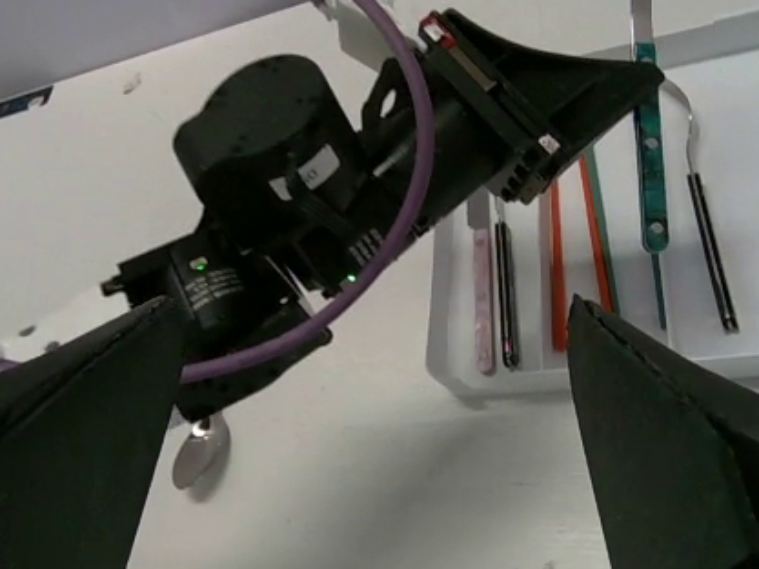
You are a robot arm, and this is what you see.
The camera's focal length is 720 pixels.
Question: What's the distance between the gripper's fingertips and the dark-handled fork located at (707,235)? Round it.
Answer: 39 centimetres.

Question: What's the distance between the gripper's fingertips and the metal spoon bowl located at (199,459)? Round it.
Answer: 45 centimetres.

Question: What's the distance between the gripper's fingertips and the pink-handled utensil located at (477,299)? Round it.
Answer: 39 centimetres.

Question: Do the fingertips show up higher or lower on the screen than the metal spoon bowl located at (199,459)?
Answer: Higher.

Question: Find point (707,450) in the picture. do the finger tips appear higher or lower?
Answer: Higher.

